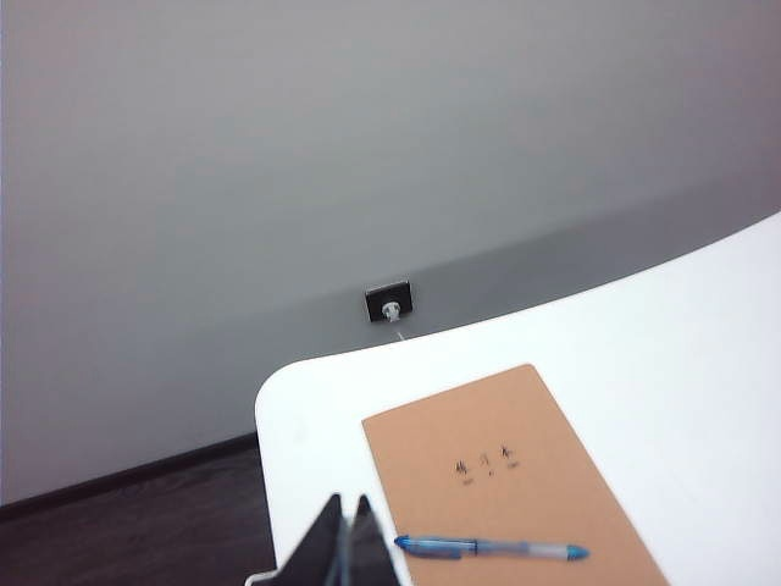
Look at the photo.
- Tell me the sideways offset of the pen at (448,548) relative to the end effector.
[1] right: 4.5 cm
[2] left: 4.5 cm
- 1
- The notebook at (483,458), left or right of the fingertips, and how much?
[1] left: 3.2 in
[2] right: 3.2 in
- 2
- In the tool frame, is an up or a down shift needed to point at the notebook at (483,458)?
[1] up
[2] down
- 2
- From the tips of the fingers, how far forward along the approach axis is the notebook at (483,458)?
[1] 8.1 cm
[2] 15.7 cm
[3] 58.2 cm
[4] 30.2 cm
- 4
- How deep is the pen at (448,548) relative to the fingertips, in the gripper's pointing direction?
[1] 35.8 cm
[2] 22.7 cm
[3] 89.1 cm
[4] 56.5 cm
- 2
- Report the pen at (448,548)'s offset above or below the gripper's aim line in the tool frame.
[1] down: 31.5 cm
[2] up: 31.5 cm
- 1
